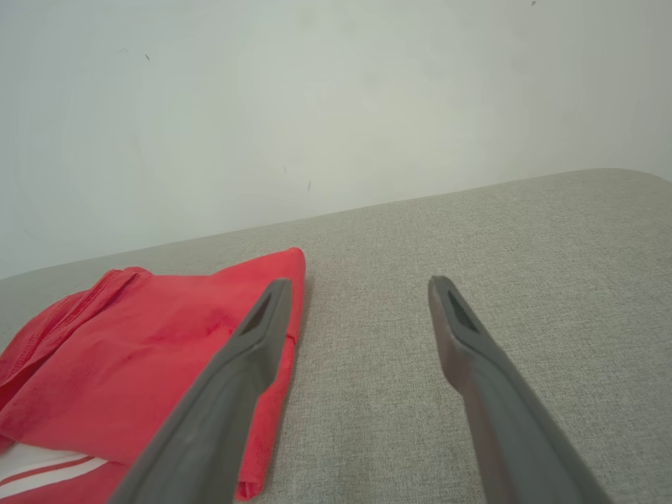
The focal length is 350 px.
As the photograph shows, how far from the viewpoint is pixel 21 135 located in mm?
646

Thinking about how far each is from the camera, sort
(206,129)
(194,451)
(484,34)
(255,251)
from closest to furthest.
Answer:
(194,451) < (255,251) < (484,34) < (206,129)

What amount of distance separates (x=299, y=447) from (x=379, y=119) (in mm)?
509

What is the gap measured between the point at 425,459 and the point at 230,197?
58.0 cm

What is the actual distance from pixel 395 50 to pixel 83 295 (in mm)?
499

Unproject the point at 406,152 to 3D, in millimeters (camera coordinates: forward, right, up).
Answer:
(583, 119, 166)

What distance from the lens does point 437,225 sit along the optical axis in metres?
0.350

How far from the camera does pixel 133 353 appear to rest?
0.229 meters

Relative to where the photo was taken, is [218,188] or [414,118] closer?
[414,118]

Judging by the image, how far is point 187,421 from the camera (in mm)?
65

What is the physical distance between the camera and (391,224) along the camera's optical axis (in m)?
0.380

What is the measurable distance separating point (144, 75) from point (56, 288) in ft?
1.173

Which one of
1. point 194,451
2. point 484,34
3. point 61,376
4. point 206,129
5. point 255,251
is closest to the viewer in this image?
point 194,451

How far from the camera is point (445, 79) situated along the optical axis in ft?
1.741

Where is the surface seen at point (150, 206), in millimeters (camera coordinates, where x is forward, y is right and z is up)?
(675, -337, 83)

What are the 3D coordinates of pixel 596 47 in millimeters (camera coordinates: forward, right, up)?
(483, 383, 304)

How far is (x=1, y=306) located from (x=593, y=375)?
22.31 inches

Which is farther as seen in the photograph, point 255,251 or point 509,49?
point 509,49

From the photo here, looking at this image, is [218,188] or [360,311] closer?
[360,311]

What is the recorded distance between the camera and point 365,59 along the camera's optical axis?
535mm

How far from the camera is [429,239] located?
32.7 cm

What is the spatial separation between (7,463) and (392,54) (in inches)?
23.63

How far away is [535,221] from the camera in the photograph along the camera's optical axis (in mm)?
315
